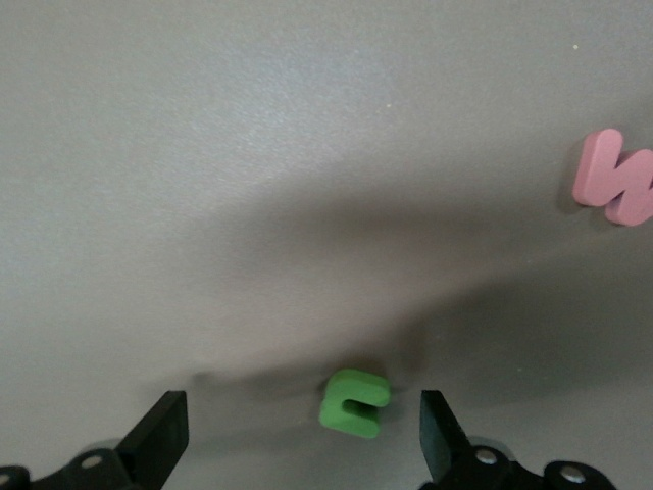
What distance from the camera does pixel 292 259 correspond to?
14.9cm

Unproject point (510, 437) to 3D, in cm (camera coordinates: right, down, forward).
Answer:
(7.3, 7.6, 15.9)

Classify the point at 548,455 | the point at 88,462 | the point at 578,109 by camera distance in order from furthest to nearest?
1. the point at 548,455
2. the point at 578,109
3. the point at 88,462

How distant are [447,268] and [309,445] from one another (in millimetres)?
92

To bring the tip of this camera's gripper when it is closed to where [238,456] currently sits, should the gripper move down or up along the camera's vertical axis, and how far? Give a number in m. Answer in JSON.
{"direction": "down", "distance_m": 0.026}

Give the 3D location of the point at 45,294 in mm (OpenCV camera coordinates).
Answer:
(-113, 18, 156)

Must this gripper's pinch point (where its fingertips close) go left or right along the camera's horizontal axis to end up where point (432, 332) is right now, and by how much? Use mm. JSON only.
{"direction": "right", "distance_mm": 50}

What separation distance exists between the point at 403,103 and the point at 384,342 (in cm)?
8.9

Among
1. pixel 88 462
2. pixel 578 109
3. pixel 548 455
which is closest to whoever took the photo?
pixel 88 462

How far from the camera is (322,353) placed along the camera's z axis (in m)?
0.16

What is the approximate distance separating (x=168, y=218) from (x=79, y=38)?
6.9 centimetres

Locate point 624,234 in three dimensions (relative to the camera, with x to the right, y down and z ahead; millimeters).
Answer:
(107, -5, 142)

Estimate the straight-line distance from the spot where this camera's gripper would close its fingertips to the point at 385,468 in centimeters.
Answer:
4.4

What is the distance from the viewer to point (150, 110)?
141mm

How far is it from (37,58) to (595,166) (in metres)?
0.20

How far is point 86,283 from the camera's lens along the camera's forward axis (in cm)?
15.4

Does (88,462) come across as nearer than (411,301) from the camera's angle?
Yes

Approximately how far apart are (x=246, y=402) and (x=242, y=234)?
0.07m

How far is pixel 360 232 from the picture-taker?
14.6 cm

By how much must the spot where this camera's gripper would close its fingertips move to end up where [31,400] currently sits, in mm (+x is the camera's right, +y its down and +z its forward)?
(-115, 1, 1)

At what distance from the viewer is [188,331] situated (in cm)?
15.6

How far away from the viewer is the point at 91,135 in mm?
143

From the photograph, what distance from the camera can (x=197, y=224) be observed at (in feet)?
0.48

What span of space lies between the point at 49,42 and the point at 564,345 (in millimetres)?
219

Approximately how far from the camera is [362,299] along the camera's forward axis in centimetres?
15.1

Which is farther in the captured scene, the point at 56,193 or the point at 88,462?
the point at 56,193
